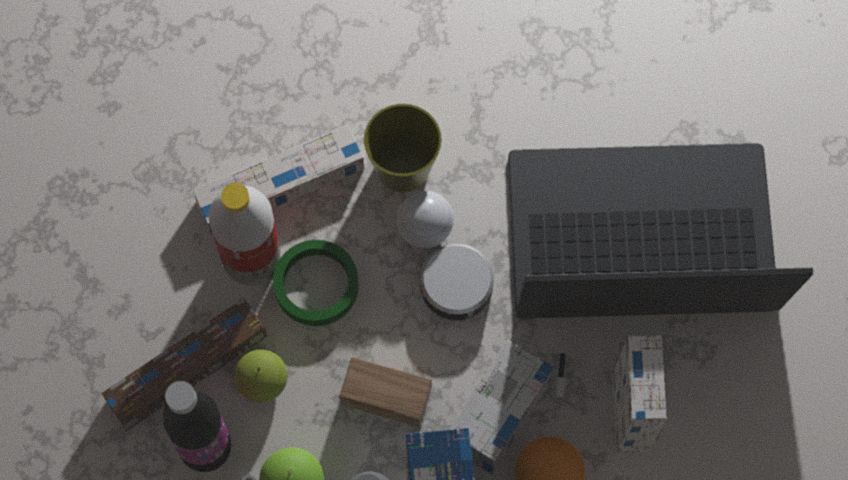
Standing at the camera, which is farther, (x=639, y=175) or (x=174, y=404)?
(x=639, y=175)

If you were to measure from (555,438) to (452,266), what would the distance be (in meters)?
0.236

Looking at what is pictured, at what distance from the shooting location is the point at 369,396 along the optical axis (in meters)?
2.084

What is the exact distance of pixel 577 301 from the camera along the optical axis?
206.6 cm

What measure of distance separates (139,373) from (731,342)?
0.679 meters

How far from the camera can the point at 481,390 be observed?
204.8 cm

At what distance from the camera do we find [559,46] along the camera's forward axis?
2.268 metres

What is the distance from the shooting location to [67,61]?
7.414 feet

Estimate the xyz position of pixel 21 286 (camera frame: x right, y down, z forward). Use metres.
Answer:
(-0.470, 0.054, 2.166)

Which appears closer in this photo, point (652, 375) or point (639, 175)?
point (652, 375)

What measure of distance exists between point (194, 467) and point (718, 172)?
0.704 meters

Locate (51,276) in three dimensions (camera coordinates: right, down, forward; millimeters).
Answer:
(-436, 43, 2170)

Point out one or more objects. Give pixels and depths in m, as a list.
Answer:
- ball [425,219]: 2.125 m
- plug [560,378]: 2.119 m

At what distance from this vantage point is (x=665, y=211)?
7.167 feet

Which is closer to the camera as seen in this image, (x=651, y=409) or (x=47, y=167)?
(x=651, y=409)

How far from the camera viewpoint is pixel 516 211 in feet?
7.169

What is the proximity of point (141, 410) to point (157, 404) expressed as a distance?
2.4cm

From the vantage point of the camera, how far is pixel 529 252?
216.8 centimetres
